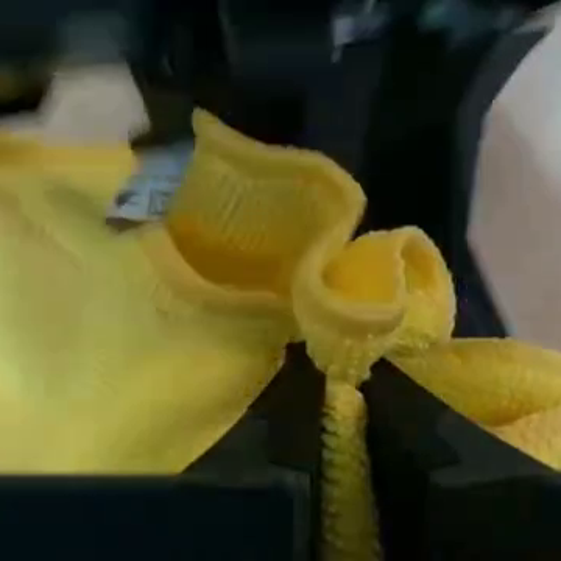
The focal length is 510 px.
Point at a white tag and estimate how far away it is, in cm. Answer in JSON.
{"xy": [162, 162], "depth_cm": 11.8}
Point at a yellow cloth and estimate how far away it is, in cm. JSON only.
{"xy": [100, 335], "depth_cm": 11.4}
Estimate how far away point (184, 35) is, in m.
0.085
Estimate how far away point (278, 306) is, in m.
0.105
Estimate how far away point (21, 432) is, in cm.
11.4
